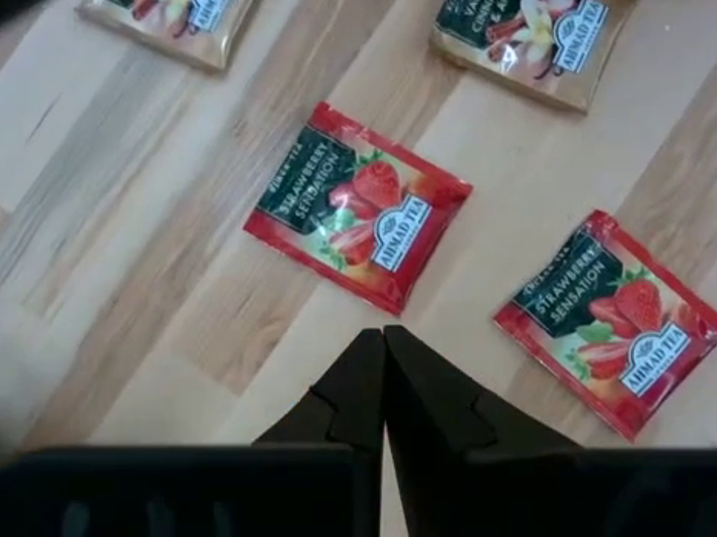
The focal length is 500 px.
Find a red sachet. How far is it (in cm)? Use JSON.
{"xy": [608, 320], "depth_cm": 20.7}
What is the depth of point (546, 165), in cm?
21.5
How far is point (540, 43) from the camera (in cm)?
21.3
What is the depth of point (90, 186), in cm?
22.1
